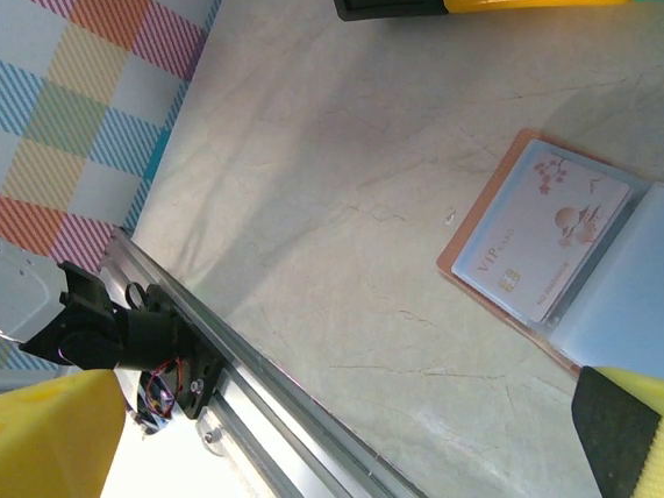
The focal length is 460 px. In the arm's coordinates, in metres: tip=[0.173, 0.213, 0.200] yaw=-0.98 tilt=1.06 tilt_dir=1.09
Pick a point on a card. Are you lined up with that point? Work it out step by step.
Card: pixel (544, 223)
Where the gripper would land, going straight down: (599, 405)
Error right in the image ≈ -0.005 m
Error up in the image ≈ 0.095 m
Image right, in the arm's axes = (cos(yaw), sin(yaw)) = (cos(-0.98), sin(-0.98)) = (0.557, -0.830)
Image up, in the arm's axes = (-sin(yaw), cos(yaw)) = (0.830, 0.557)
Move = error right × image right + error up × image up = -0.005 × (0.557, -0.830) + 0.095 × (0.830, 0.557) = (0.076, 0.057) m
New position = tip + move = (0.173, 0.213) + (0.076, 0.057) = (0.249, 0.270) m
Distance to move = √(0.076² + 0.057²) = 0.095 m
Lined up (within 0.02 m)? 0.095 ≥ 0.02, so no
